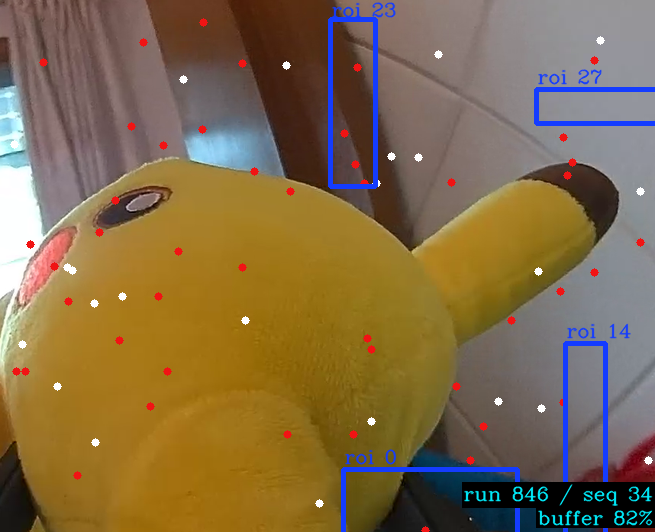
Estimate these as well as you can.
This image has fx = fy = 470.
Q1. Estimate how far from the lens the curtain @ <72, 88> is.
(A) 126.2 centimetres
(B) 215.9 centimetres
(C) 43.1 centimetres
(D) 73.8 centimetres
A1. A

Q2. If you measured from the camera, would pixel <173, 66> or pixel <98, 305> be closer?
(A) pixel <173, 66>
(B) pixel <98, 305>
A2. B

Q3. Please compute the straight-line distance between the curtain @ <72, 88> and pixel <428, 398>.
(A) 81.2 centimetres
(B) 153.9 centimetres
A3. B

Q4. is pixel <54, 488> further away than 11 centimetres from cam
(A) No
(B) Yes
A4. A

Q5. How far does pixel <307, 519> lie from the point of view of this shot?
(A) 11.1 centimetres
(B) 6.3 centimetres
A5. B

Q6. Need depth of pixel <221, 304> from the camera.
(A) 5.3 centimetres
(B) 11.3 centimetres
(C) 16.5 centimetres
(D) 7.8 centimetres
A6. D

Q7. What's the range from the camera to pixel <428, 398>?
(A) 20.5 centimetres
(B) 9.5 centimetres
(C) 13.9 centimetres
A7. B

